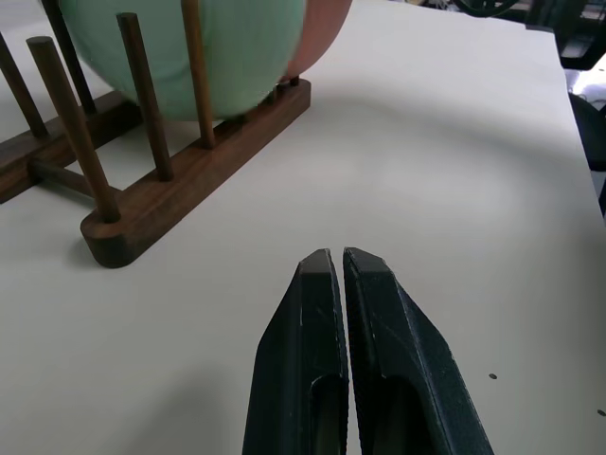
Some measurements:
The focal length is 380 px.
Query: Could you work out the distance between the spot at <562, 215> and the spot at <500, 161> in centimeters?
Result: It's about 5.8 cm.
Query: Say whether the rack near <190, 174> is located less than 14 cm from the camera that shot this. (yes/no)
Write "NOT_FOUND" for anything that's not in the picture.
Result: no
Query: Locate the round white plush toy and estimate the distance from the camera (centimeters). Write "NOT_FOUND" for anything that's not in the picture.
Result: NOT_FOUND
